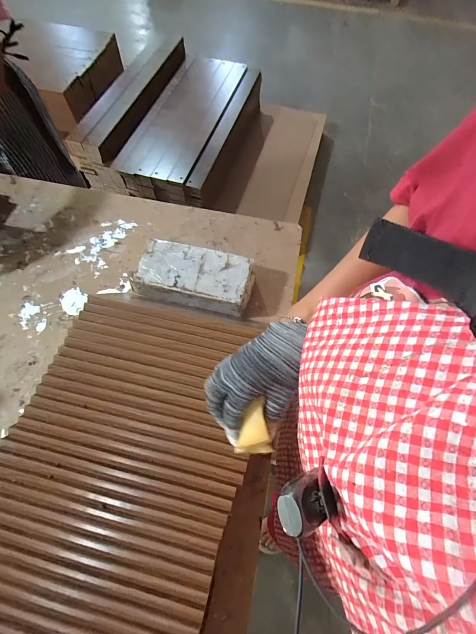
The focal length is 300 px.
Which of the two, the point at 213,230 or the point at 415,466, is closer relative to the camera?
the point at 415,466

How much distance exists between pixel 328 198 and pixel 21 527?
2160 millimetres

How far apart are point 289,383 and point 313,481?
12.3 centimetres

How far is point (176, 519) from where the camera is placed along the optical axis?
1.106ft

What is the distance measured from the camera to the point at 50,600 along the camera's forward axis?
31.0cm

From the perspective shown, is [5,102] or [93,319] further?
[5,102]

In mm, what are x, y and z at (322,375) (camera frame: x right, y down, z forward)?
(60, 42, 211)

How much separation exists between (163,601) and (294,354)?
289mm

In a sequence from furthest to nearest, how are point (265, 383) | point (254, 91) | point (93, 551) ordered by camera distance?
point (254, 91)
point (93, 551)
point (265, 383)

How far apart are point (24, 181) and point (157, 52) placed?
1.92 metres

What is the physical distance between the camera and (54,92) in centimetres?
166.2

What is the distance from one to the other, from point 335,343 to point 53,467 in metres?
0.37

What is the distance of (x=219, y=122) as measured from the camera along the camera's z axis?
68.33 inches

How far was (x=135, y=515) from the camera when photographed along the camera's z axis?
34.1 cm

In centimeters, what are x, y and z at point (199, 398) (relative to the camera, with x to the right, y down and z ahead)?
(-5.2, 10.9, 39.7)

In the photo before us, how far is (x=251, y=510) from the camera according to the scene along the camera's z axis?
42.6 cm

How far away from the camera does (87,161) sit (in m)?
1.54

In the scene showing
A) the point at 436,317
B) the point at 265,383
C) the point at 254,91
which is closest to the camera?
the point at 436,317

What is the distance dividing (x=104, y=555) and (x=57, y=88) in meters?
2.21

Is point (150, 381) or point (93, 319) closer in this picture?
point (150, 381)

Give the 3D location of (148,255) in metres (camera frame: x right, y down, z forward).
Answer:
(-0.163, -0.112, 0.544)

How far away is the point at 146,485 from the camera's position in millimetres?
353

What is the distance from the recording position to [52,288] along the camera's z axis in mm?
586
